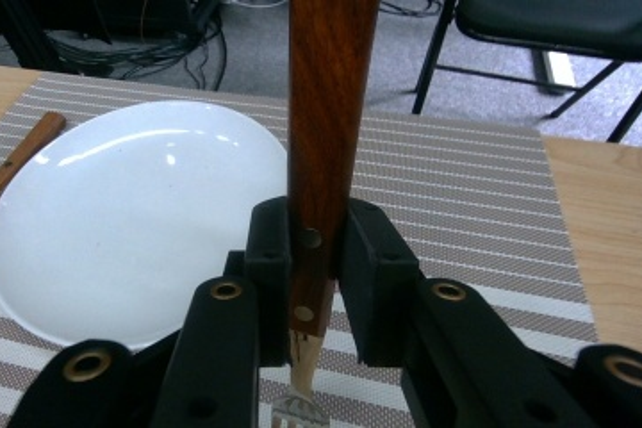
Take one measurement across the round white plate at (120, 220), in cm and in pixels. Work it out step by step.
True size ~ 20.1 cm
Opposite edges: (32, 331), (217, 105)
Size in the image = sqrt((217 - 32)**2 + (331 - 105)**2) = 292 px
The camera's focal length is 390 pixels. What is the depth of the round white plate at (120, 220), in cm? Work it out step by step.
Depth = focal length * true size / size in the image = 390 * 20.1 / 292 = 26.8 cm
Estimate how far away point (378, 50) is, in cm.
147.7
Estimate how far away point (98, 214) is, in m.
0.269
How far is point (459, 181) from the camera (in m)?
0.282
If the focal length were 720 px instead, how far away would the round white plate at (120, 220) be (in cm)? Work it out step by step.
Depth = focal length * true size / size in the image = 720 * 20.1 / 292 = 49.6 cm
